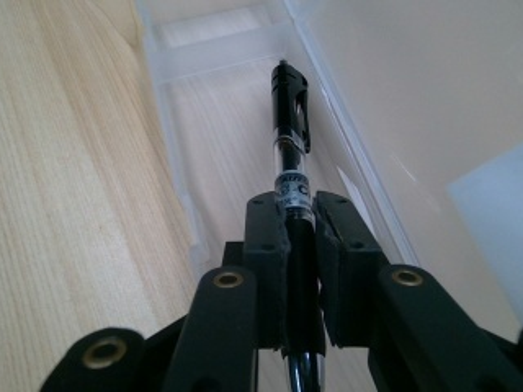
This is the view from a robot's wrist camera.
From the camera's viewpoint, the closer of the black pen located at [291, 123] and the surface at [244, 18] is the black pen located at [291, 123].
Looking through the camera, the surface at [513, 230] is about 0.15 m away.
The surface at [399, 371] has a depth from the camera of 0.06 m.
